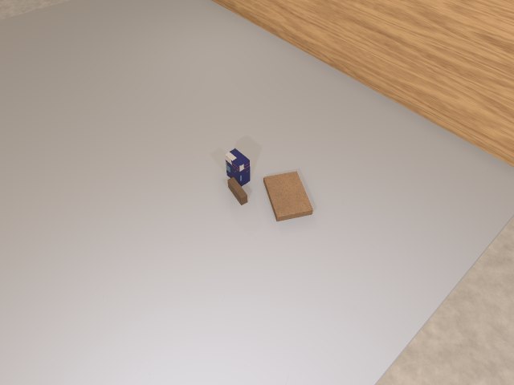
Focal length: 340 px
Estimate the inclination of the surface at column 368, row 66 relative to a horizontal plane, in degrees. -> roughly 90°
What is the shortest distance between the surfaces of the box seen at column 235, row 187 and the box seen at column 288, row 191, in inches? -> roughly 1.9 in
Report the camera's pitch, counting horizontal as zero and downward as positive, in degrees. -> roughly 52°
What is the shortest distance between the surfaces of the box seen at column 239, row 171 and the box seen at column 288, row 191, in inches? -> roughly 1.2 in
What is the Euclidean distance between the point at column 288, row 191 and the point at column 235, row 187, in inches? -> roughly 4.6 in
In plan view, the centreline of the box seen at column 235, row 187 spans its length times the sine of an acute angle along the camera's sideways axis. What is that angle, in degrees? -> roughly 32°
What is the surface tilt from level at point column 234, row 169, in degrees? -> roughly 90°
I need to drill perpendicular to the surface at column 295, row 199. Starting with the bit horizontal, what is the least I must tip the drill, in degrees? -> roughly 90°
